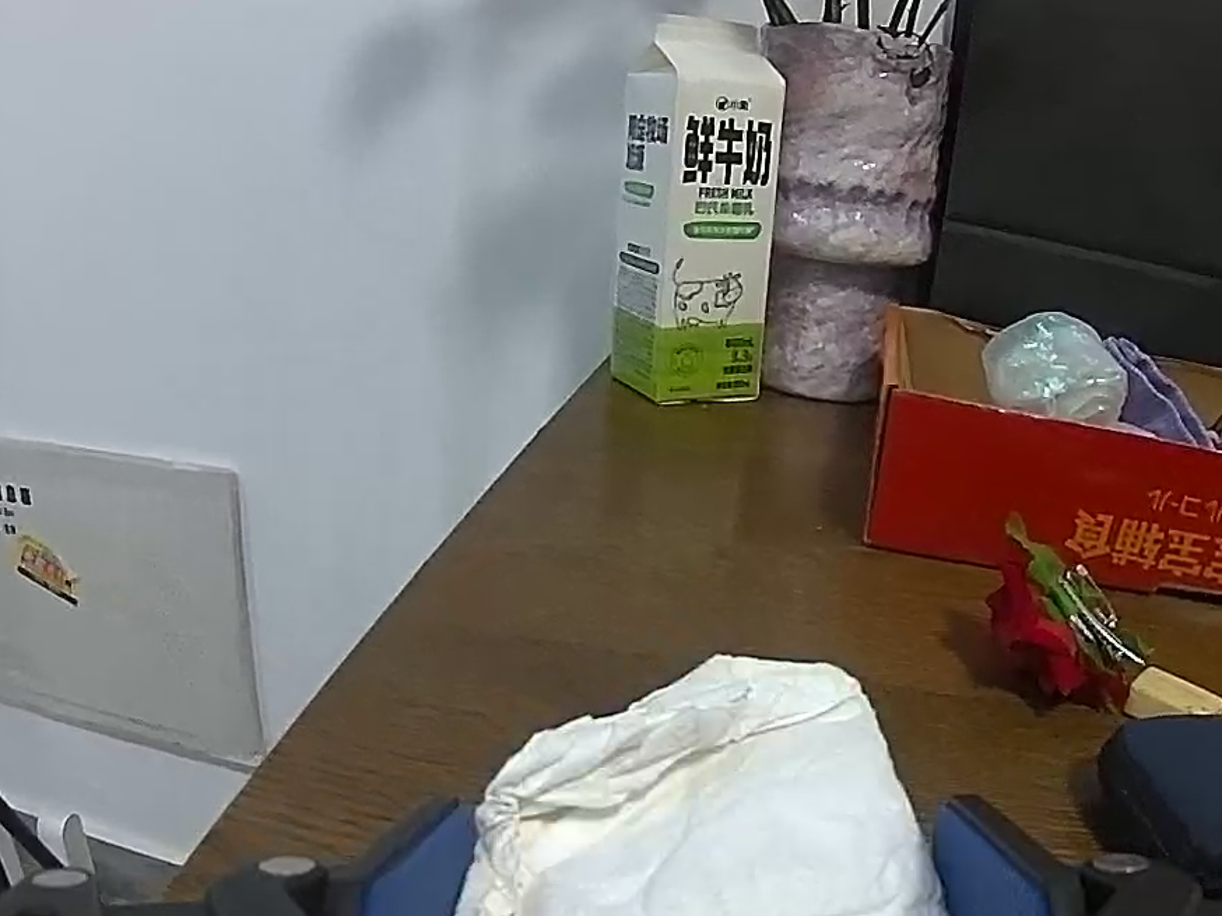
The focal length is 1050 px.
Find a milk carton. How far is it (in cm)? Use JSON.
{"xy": [701, 90], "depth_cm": 54.4}
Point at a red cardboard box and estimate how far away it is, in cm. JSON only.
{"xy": [1151, 513], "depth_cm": 41.0}
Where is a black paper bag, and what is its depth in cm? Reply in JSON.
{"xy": [1144, 122], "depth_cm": 56.9}
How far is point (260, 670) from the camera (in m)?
0.949
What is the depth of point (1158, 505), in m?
0.408
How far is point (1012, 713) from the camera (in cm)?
33.0
